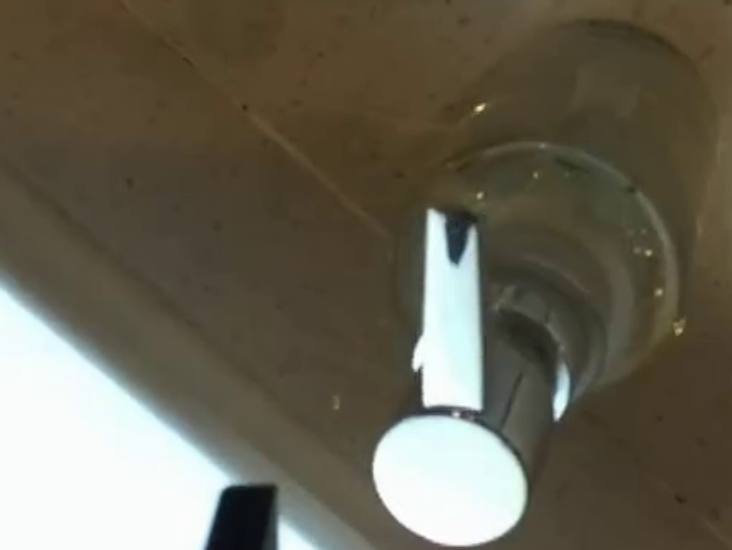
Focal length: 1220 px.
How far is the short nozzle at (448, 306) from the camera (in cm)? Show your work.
Physical size ≈ 3.3 cm
Edges: (448, 211), (448, 407)
Apparent size = 407 - 211 = 196 px
Distance = focal length * physical size / apparent size = 1220 * 3.3 / 196 = 20.5 cm
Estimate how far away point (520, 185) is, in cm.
25.7
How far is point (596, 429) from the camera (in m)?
0.422
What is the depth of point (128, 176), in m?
0.338
